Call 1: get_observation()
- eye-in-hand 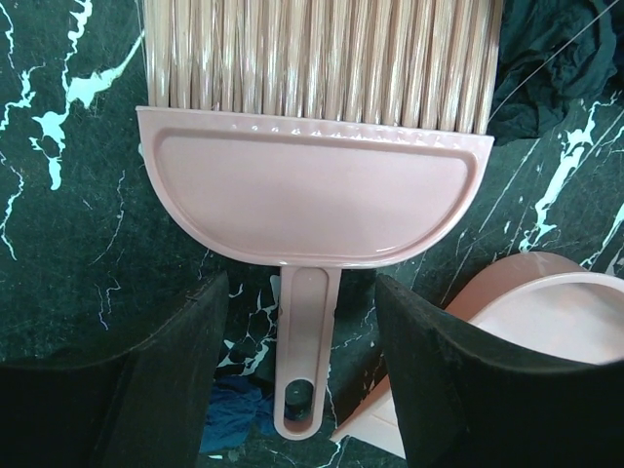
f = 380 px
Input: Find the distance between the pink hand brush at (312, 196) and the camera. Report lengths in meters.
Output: 0.135 m
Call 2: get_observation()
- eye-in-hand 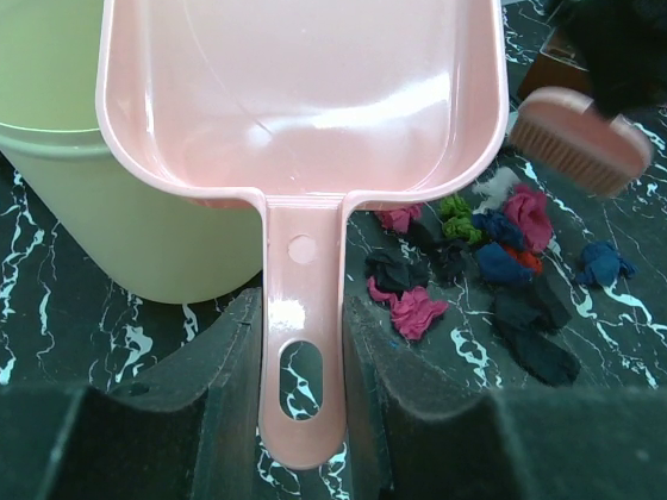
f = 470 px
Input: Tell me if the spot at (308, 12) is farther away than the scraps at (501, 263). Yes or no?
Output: no
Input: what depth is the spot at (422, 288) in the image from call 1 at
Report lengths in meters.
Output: 0.161 m
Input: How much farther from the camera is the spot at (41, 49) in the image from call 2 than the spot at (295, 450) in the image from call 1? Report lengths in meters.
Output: 0.189 m
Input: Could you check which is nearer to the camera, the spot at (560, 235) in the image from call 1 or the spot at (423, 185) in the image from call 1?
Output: the spot at (423, 185) in the image from call 1
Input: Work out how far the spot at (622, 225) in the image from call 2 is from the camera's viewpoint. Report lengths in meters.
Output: 0.527 m
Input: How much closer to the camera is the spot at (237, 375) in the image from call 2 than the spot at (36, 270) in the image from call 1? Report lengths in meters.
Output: 0.052 m
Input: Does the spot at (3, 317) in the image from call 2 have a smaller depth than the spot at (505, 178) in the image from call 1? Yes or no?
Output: no
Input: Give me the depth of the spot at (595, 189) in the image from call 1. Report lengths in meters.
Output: 0.155 m
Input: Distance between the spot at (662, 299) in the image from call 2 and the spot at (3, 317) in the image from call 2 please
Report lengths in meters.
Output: 0.666 m
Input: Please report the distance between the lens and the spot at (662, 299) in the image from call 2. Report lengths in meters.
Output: 0.475 m
